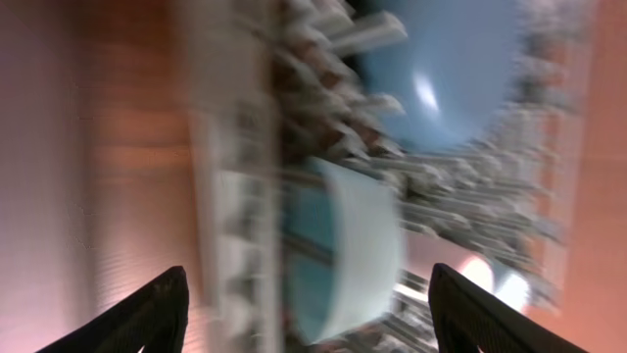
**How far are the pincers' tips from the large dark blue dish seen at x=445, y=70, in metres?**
0.220

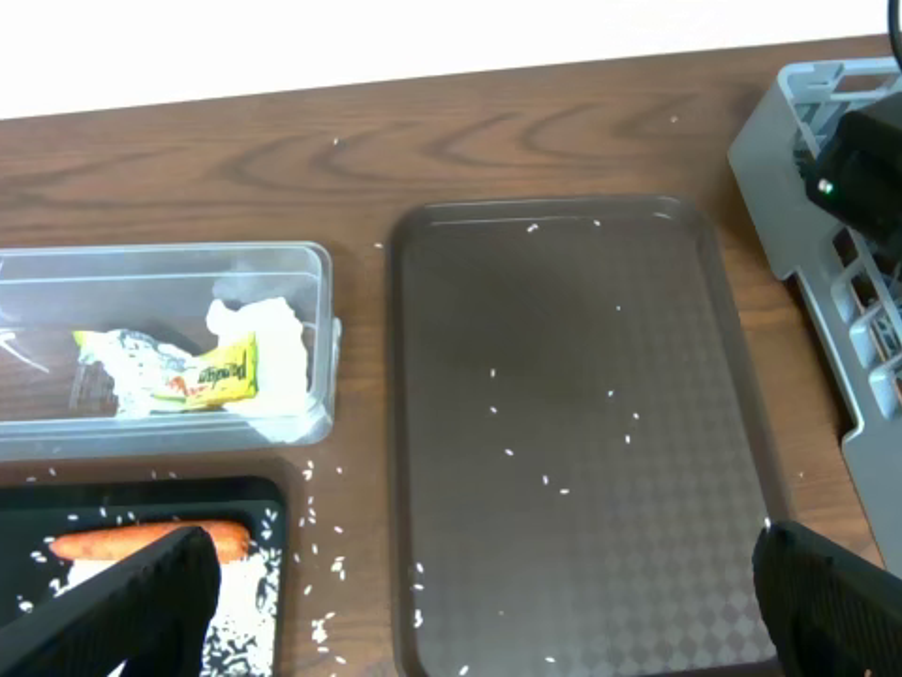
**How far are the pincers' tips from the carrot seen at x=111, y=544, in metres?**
0.428

